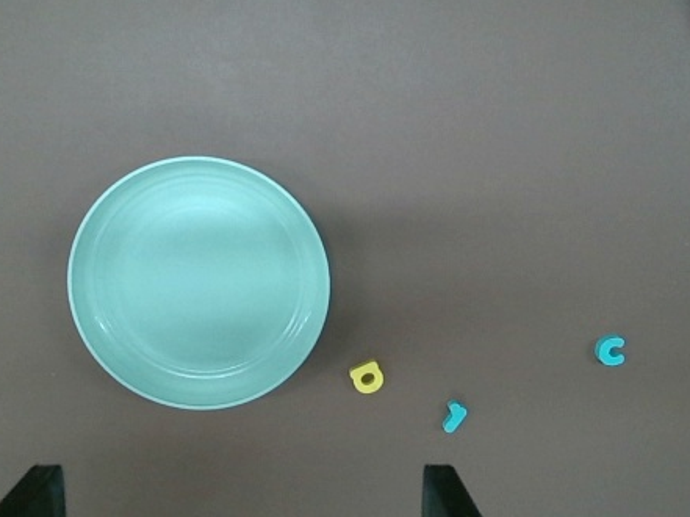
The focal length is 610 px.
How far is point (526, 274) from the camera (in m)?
0.488
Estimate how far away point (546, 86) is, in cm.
46.0
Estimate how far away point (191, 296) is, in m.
0.482
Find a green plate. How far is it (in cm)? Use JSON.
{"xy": [201, 276], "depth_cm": 47.9}
